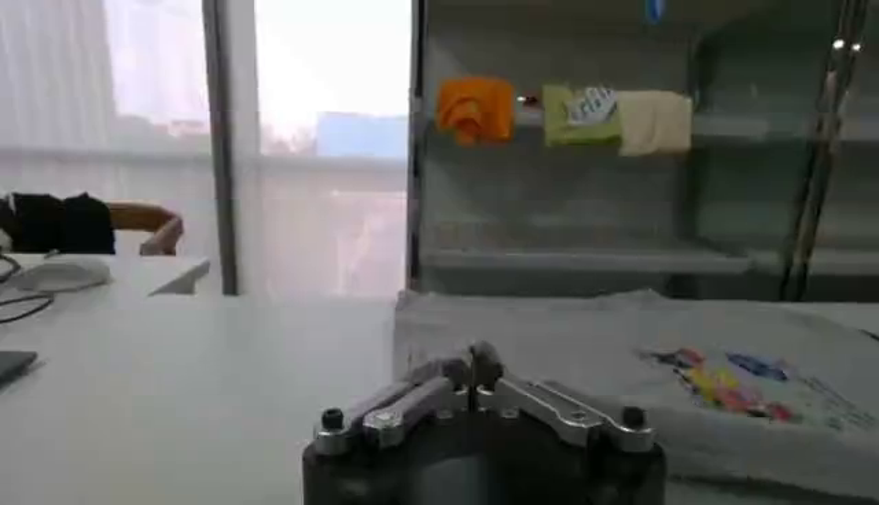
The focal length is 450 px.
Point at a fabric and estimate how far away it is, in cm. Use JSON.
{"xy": [474, 104], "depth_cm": 106.5}
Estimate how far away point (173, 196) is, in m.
1.692
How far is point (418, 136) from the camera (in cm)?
99.3
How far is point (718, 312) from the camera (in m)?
0.609
